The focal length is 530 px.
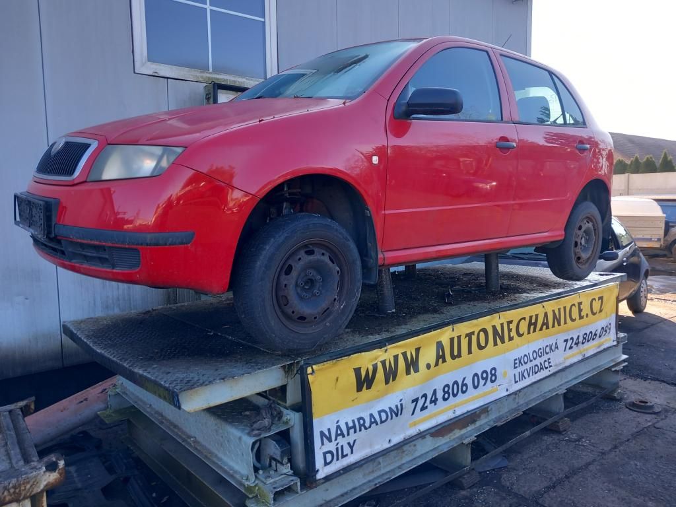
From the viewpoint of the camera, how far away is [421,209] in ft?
9.32

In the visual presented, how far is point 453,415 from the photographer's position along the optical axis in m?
2.99

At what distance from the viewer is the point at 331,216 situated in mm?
2742

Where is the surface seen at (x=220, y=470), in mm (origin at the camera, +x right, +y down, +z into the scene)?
(-509, 943, 2320)

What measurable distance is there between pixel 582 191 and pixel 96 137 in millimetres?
3462

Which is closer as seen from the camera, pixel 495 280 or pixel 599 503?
pixel 599 503

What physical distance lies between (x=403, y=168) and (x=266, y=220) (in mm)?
744

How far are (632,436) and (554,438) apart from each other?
24.3 inches

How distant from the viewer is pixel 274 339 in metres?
2.28

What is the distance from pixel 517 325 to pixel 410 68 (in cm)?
174

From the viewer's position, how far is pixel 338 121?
2480mm

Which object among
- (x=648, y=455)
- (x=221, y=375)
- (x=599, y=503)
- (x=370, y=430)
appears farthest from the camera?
(x=648, y=455)

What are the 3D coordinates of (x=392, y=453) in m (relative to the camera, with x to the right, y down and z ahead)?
(0.27, 1.00, 2.67)

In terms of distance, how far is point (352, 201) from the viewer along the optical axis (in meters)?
2.71

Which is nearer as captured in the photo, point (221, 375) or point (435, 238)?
point (221, 375)

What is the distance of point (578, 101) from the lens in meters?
4.18

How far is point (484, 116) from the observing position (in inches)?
129

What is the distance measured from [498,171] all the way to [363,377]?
156 centimetres

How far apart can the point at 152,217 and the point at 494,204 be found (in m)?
2.07

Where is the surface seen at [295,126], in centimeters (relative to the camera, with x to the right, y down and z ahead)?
(-19, -55, 233)

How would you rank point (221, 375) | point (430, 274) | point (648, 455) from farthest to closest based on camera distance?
point (430, 274) → point (648, 455) → point (221, 375)

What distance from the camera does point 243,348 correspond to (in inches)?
100.0

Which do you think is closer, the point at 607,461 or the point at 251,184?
the point at 251,184
